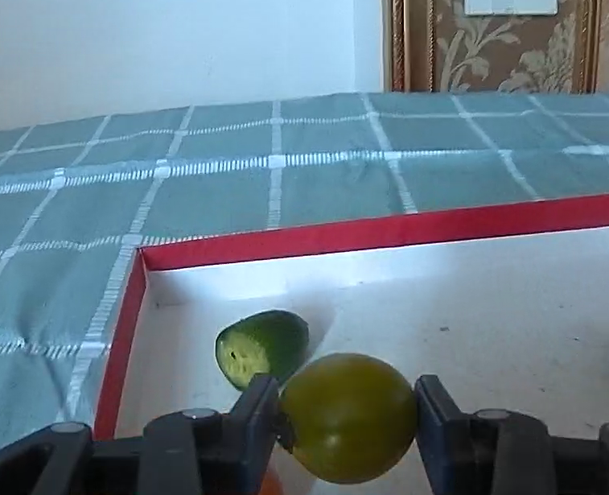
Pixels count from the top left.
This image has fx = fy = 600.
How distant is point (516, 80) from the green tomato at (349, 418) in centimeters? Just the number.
87.1
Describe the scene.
A dark gripper holds a round, shiny green item that looks like a tomato, above a white tray with a red rim. A cut piece of a green vegetable lies in the tray, and part of something orange shows beneath the held item. Behind the tray are a checked cloth, a pale wall and part of an ornate panel with a floral pattern.
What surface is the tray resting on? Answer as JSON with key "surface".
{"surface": "blue-green checked cloth with white lines"}
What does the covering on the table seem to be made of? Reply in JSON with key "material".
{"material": "fabric"}
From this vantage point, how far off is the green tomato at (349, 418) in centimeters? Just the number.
12.7
